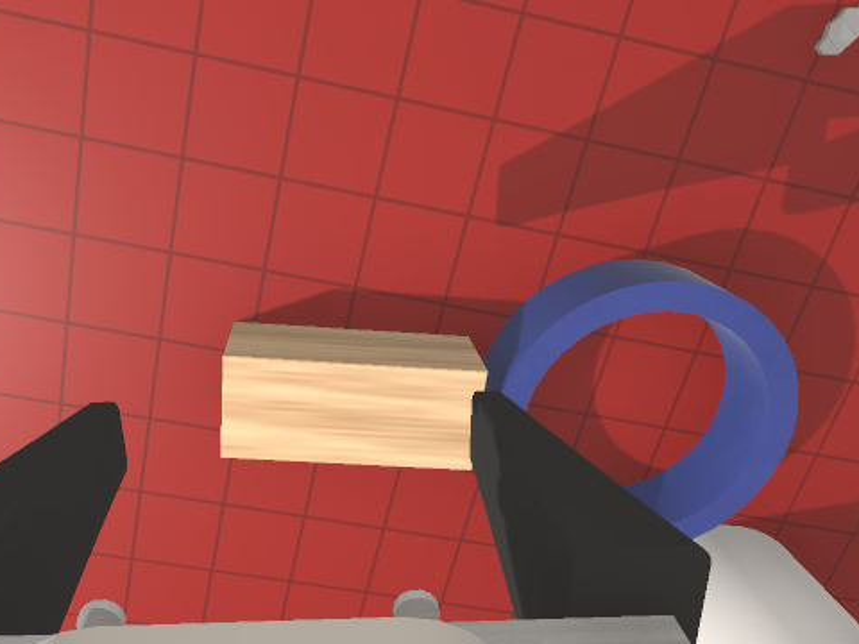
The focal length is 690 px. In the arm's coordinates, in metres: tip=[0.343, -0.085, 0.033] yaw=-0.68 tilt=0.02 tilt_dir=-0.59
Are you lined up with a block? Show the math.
Block: pixel (348, 396)
Going straight down, the gripper lands at: (305, 302)
Gap right in the picture ≈ 0.012 m
Gap up in the picture ≈ -0.020 m
Picture right, in the arm's axes = (cos(yaw), sin(yaw)) = (cos(-0.68), sin(-0.68)) = (0.778, -0.629)
Picture up, in the arm's axes = (-sin(yaw), cos(yaw)) = (0.629, 0.778)
Move = gap right × picture right + gap up × picture up = 0.012 × (0.778, -0.629) + (-0.020) × (0.629, 0.778) = (-0.003, -0.023) m
Target = tip + move = (0.343, -0.085) + (-0.003, -0.023) = (0.340, -0.108) m
Length of the move = √((-0.003)² + (-0.023)²) = 0.023 m
Lined up (within 0.02 m)? 0.023 ≥ 0.02, so no
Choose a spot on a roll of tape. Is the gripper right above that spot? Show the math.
Roll of tape: pixel (747, 390)
Going straight down, the gripper lands at: (305, 302)
Gap right in the picture ≈ 0.140 m
Gap up in the picture ≈ -0.031 m
Picture right, in the arm's axes = (cos(yaw), sin(yaw)) = (cos(-0.68), sin(-0.68)) = (0.778, -0.629)
Picture up, in the arm's axes = (-sin(yaw), cos(yaw)) = (0.629, 0.778)
Move = gap right × picture right + gap up × picture up = 0.140 × (0.778, -0.629) + (-0.031) × (0.629, 0.778) = (0.089, -0.112) m
Target = tip + move = (0.343, -0.085) + (0.089, -0.112) = (0.432, -0.197) m
Length of the move = √(0.089² + (-0.112)²) = 0.143 m
Lined up (within 0.02 m)? 0.143 ≥ 0.02, so no
